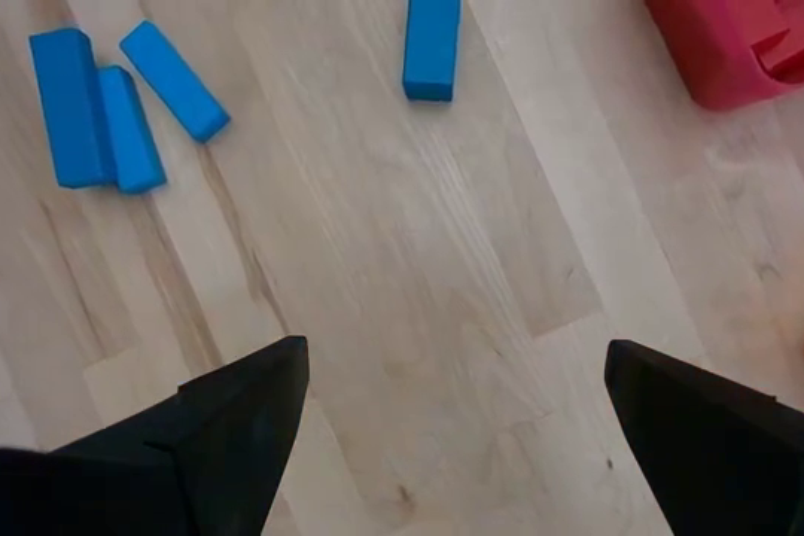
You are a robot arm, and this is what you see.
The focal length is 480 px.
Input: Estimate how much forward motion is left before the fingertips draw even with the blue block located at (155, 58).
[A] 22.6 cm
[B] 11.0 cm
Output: A
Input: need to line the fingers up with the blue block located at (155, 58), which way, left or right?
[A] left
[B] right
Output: A
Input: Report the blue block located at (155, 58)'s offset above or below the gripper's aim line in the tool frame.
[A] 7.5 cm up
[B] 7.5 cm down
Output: A
